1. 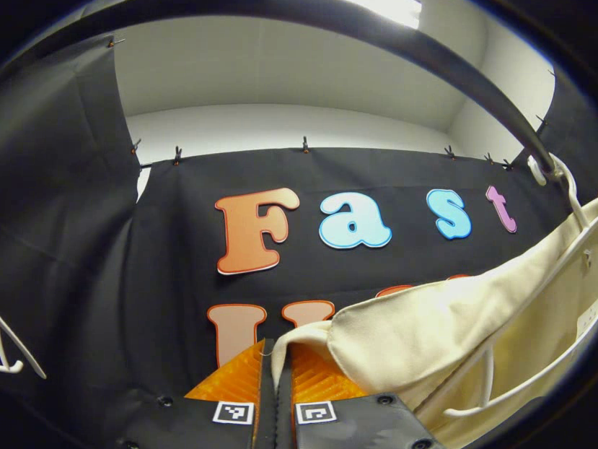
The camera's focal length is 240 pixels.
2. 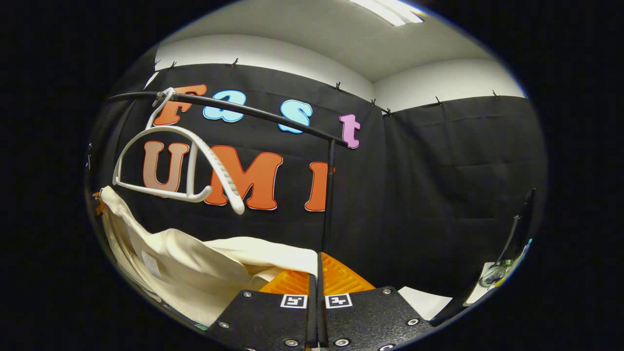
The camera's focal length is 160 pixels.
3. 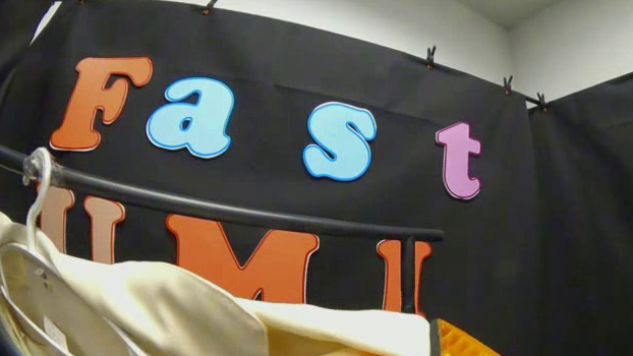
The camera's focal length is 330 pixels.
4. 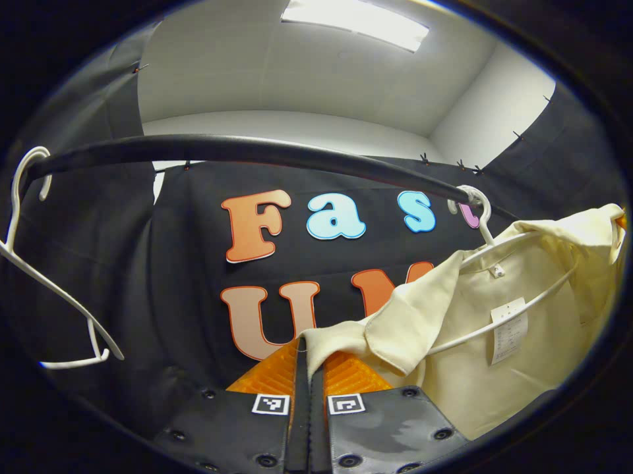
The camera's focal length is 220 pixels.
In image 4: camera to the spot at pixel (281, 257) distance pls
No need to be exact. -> That's 70 centimeters.
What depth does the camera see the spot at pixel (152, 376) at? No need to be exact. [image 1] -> Around 40 centimeters.
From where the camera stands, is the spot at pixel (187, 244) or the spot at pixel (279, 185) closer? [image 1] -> The spot at pixel (187, 244) is nearer the lens.
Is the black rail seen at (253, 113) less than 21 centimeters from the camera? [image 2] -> Nope.
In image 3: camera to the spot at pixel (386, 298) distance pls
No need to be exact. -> The depth is 83 centimeters.
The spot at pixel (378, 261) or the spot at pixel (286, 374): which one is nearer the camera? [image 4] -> The spot at pixel (286, 374) is closer to the camera.
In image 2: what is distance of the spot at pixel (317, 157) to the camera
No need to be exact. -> 91 centimeters or so.
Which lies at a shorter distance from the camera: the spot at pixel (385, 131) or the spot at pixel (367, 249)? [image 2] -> I'd say the spot at pixel (367, 249).
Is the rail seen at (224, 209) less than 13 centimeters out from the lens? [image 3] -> Nope.
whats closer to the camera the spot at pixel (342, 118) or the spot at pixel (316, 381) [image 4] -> The spot at pixel (316, 381).
